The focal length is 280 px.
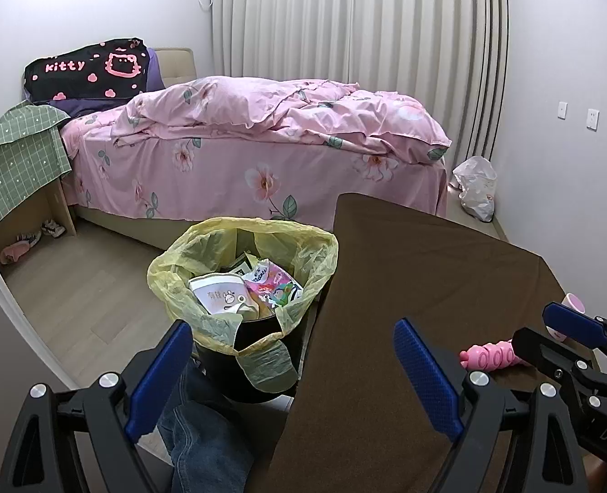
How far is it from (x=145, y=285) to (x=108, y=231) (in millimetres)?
585

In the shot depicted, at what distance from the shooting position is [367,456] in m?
0.17

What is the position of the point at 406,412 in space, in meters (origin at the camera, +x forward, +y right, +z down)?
(0.208, 0.095, 0.149)

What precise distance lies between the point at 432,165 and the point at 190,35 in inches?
105.07

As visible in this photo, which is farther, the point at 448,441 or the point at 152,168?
the point at 152,168

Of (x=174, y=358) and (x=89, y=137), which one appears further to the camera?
(x=89, y=137)

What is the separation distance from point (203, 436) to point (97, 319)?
2.649 feet

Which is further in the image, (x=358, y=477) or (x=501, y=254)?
(x=501, y=254)

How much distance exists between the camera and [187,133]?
0.78 meters

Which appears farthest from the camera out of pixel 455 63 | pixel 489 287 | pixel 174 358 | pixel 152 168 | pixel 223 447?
pixel 455 63

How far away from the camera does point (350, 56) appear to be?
1955 mm

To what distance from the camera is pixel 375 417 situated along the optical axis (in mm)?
204

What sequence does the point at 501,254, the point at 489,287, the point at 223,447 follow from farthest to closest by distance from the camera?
the point at 501,254 → the point at 489,287 → the point at 223,447

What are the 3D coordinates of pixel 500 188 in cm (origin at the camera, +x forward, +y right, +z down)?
(169.5, 149.4, -43.7)

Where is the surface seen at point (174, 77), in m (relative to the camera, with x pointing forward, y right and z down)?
(1.873, -1.082, -1.455)

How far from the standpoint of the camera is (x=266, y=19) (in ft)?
6.38

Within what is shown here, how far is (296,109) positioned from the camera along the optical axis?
0.72 m

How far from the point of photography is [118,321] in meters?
0.83

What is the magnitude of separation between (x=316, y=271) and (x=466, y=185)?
69.63 inches

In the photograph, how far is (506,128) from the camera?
5.248 feet

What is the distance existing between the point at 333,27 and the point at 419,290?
2458 mm

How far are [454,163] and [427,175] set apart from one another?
1.89 metres

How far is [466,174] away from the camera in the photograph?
5.580ft
